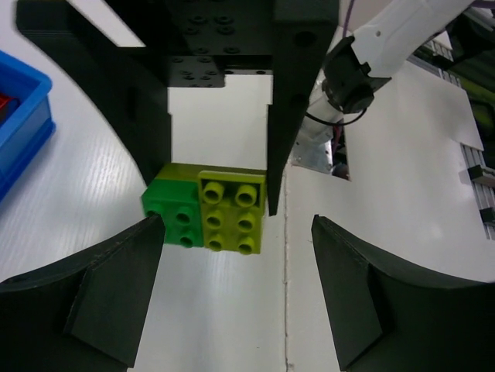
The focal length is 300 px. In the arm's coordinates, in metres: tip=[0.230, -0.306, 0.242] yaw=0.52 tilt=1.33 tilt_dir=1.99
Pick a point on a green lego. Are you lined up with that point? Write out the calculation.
Green lego: at (168, 198)
Spot straight below the gripper: (234, 226)
Gap right in the picture ≈ -0.032 m
Gap up in the picture ≈ 0.014 m
Picture right, in the arm's axes = (cos(yaw), sin(yaw)) = (cos(0.52), sin(0.52)) = (0.868, 0.497)
Picture up, in the arm's axes = (-sin(yaw), cos(yaw)) = (-0.497, 0.868)
Move = gap right × picture right + gap up × picture up = -0.032 × (0.868, 0.497) + 0.014 × (-0.497, 0.868) = (-0.035, -0.004) m
New position = tip + move = (0.230, -0.306) + (-0.035, -0.004) = (0.195, -0.310) m
Distance to move = √((-0.035)² + (-0.004)²) = 0.035 m
Lined up (within 0.02 m)? 0.035 ≥ 0.02, so no
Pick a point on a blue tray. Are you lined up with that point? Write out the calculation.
Blue tray: at (28, 127)
Spot straight below the gripper: (234, 226)
Gap right in the picture ≈ -0.160 m
Gap up in the picture ≈ 0.135 m
Picture right, in the arm's axes = (cos(yaw), sin(yaw)) = (cos(0.52), sin(0.52)) = (0.868, 0.497)
Picture up, in the arm's axes = (-sin(yaw), cos(yaw)) = (-0.497, 0.868)
Move = gap right × picture right + gap up × picture up = -0.160 × (0.868, 0.497) + 0.135 × (-0.497, 0.868) = (-0.206, 0.038) m
New position = tip + move = (0.230, -0.306) + (-0.206, 0.038) = (0.024, -0.268) m
Distance to move = √((-0.206)² + 0.038²) = 0.209 m
Lined up (within 0.02 m)? 0.209 ≥ 0.02, so no
